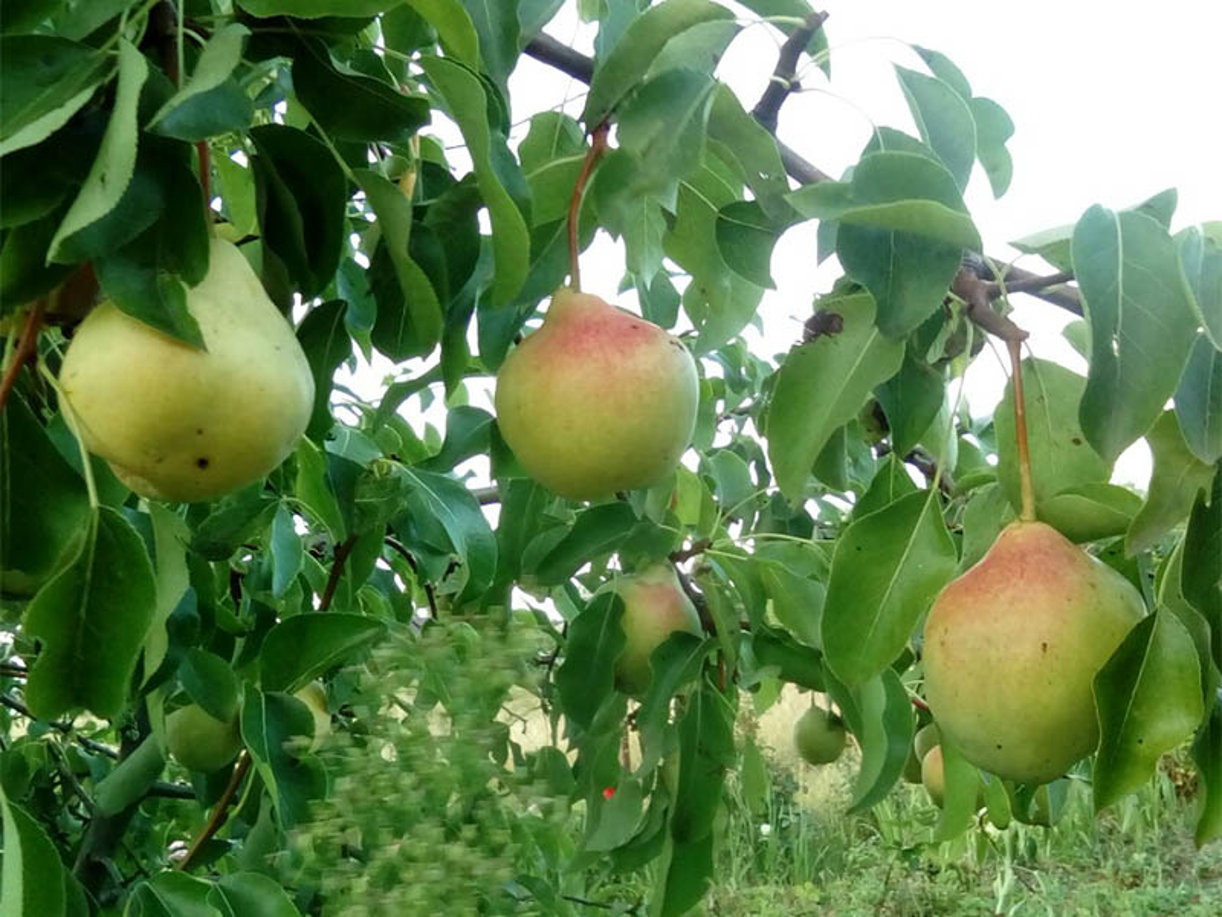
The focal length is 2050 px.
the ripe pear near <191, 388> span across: 69 mm.
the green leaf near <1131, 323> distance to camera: 635 mm.
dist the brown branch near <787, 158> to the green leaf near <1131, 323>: 194 mm.
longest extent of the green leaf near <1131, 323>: 77 mm.
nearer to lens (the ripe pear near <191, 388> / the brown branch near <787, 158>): The ripe pear.
